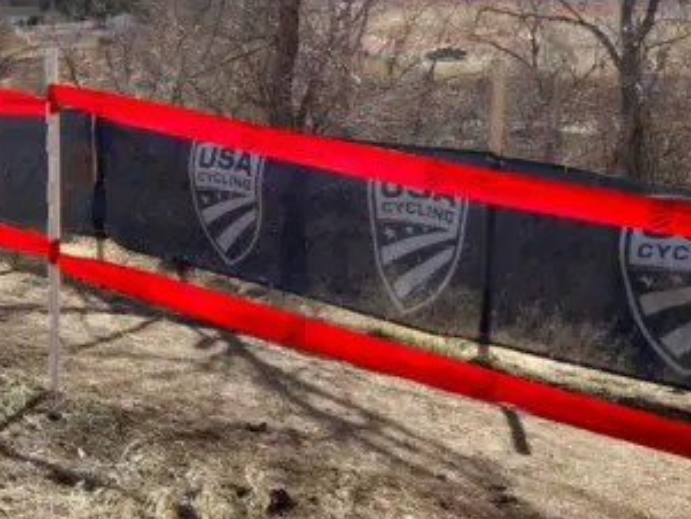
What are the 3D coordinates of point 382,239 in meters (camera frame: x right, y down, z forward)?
(0.24, -0.14, 7.67)

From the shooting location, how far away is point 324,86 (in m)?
13.0

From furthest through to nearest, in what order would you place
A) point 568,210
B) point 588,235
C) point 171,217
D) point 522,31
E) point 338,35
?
point 522,31
point 338,35
point 171,217
point 588,235
point 568,210

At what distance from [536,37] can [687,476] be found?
32.5 feet

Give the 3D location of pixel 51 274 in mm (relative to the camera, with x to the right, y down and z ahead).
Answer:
(-1418, 75, 5062)

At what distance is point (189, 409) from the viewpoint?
5.17 m

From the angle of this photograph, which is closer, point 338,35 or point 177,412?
point 177,412

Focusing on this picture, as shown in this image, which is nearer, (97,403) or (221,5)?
(97,403)

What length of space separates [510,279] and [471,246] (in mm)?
326

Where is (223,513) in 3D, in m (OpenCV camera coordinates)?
(-0.44, 0.91, 3.90)

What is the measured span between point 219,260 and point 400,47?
6.37 m

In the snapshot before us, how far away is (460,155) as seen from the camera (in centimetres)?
810

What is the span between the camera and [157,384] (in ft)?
18.2

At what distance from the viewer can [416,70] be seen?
14.4m

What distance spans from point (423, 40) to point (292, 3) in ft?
7.86

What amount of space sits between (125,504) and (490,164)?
441cm

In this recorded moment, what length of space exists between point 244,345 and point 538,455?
2081mm

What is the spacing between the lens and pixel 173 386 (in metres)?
5.56

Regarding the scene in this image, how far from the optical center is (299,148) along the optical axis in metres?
4.37

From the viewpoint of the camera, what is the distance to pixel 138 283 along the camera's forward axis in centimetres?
489

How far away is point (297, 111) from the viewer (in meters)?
13.0

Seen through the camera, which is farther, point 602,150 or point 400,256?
point 602,150

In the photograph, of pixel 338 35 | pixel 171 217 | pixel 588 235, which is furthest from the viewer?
pixel 338 35
